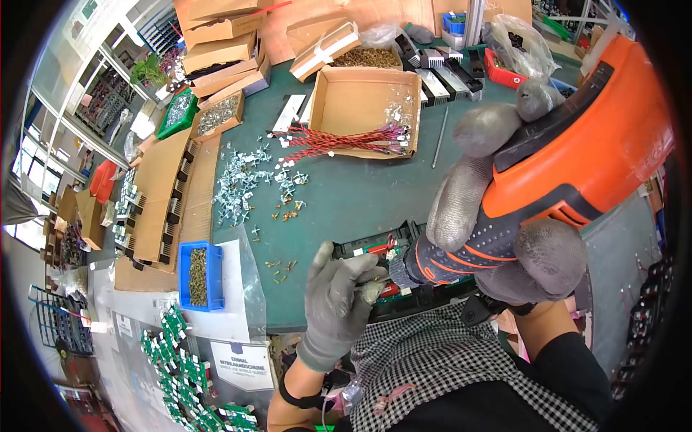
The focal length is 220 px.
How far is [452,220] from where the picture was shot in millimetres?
91

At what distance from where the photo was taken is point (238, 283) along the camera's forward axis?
15.97 inches

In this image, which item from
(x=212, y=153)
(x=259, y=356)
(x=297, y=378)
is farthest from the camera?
(x=212, y=153)

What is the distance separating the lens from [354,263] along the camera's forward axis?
215 millimetres

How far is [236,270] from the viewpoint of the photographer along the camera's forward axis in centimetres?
41.6

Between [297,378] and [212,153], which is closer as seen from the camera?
[297,378]

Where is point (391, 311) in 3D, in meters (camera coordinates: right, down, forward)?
(0.079, 0.170, 0.328)

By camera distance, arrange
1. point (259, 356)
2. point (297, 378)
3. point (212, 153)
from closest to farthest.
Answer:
1. point (297, 378)
2. point (259, 356)
3. point (212, 153)

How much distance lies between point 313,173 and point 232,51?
43.3 cm

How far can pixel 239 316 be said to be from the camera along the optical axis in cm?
37.8

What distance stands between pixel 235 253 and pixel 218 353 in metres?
0.241

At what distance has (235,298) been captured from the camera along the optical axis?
393 mm

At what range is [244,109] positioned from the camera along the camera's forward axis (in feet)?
1.960

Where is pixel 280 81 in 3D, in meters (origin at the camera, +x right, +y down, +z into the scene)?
(-0.197, -0.403, 0.611)

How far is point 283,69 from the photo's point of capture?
648 millimetres

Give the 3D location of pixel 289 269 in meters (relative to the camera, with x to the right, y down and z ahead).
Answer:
(-0.097, 0.117, 0.393)

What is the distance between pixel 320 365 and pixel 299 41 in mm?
815

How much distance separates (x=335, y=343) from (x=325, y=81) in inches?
19.99

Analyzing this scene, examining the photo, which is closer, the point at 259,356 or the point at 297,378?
the point at 297,378

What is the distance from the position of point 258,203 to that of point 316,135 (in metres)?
0.191

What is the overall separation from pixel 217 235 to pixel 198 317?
209 millimetres

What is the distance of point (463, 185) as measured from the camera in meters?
0.090
